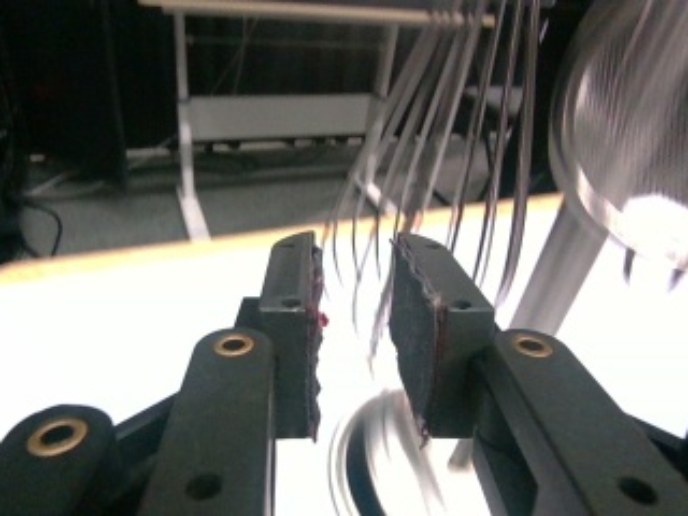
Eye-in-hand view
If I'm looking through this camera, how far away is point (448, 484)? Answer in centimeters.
about 25.8 cm
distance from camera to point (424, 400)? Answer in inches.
about 3.4 in
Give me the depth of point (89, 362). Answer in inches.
about 11.7 in
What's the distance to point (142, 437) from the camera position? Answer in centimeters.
about 6.4 cm
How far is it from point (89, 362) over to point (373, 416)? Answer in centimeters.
about 18.9 cm
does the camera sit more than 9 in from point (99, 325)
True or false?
true
